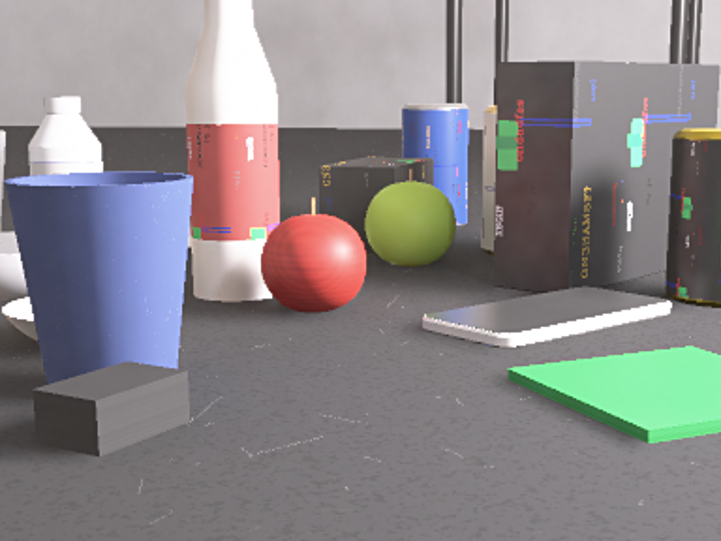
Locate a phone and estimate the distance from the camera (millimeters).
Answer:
(545, 316), 639 millimeters

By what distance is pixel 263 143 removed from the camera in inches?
28.86

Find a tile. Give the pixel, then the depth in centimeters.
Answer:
(678, 393), 48.4 centimeters

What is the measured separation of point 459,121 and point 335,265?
0.460 m

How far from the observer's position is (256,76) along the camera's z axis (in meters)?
0.726

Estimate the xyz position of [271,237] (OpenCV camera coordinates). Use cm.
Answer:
(-5.4, -2.0, 68.4)

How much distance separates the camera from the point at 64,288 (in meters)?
0.484

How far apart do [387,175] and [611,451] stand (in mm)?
530

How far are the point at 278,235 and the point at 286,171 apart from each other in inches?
48.67

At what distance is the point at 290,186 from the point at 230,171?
0.886 meters

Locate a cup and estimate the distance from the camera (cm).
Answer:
(104, 265), 48.0 cm

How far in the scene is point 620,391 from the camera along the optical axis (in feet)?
1.601

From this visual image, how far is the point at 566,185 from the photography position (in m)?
0.735

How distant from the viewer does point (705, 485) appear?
385 mm

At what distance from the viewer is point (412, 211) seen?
2.763 ft

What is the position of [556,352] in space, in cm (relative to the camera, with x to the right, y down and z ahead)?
(10.4, 4.3, 58.7)

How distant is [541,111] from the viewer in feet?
2.430
